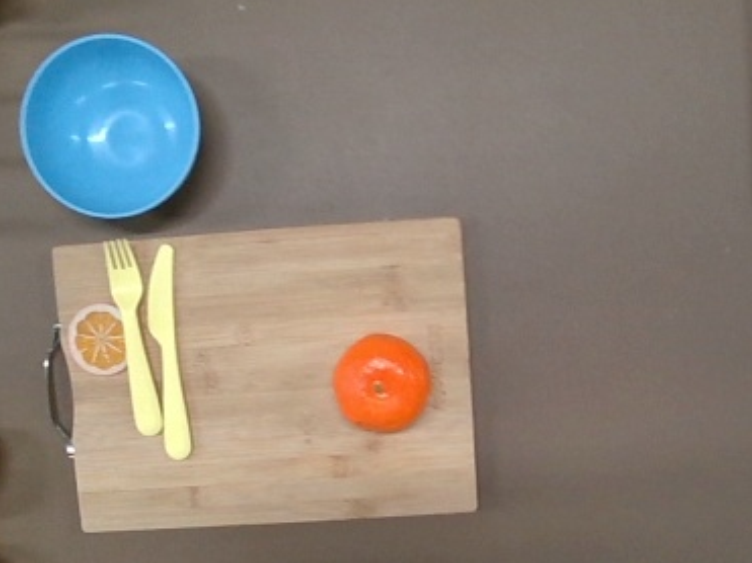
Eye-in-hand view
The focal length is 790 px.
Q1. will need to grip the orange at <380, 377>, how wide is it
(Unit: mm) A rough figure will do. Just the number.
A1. 72

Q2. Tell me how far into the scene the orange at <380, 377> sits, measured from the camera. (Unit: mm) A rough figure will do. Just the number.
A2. 573

